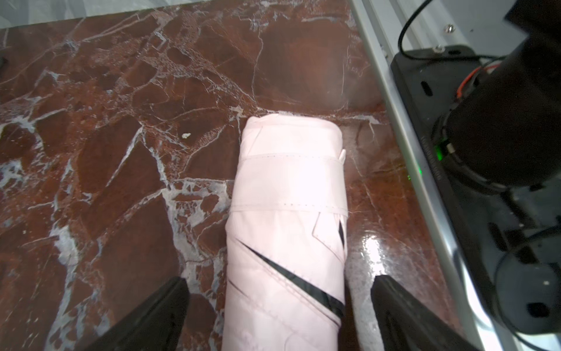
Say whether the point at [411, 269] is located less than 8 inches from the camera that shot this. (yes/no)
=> Yes
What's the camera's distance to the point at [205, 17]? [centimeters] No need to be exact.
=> The camera is 25 centimeters from the point at [205, 17].
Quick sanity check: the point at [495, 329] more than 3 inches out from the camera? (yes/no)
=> Yes
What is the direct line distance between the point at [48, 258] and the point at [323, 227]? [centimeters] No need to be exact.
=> Just about 20 centimeters.
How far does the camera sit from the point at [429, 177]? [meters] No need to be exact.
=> Its depth is about 0.15 meters.
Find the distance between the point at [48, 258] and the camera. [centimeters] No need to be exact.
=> The depth is 14 centimeters.
